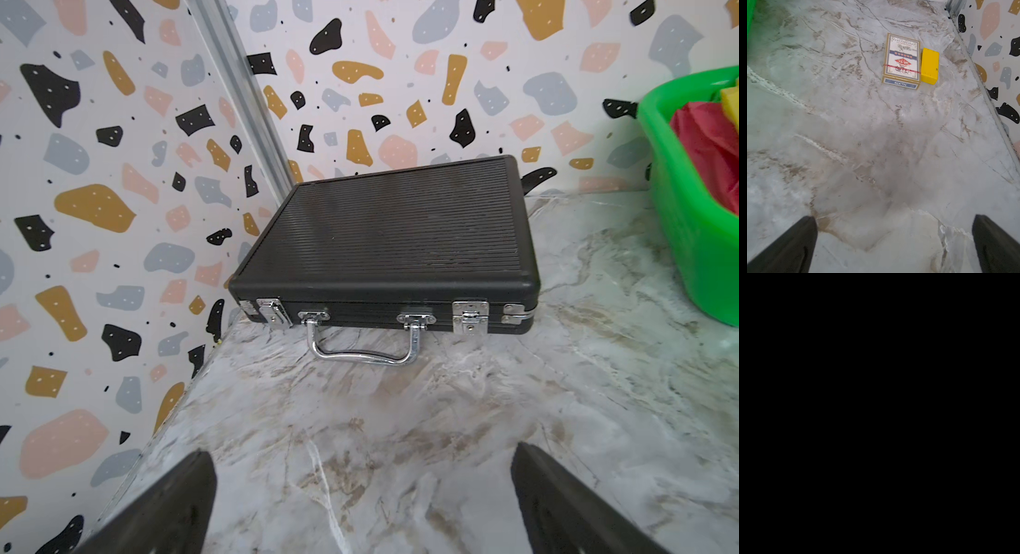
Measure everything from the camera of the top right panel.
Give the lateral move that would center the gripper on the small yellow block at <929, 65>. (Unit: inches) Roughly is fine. I'd say 2in right.
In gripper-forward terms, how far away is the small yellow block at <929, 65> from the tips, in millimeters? 229mm forward.
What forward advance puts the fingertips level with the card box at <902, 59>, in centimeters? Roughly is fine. Something like 22cm.
